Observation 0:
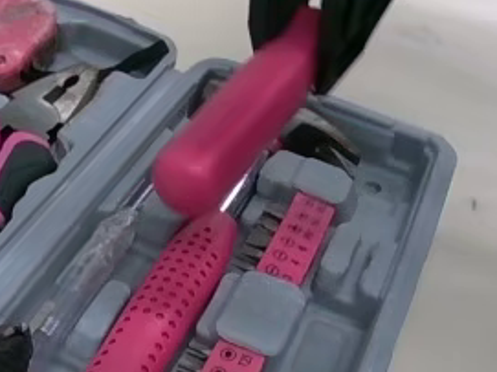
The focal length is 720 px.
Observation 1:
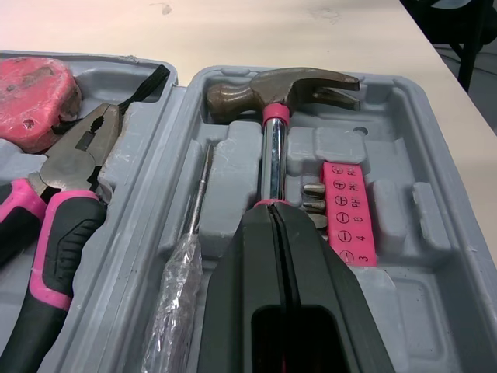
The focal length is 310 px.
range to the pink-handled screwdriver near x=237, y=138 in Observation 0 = 19.1 centimeters.
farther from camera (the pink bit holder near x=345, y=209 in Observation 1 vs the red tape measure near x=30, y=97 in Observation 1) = The red tape measure.
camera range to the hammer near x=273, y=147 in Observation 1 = 13.2 centimeters.
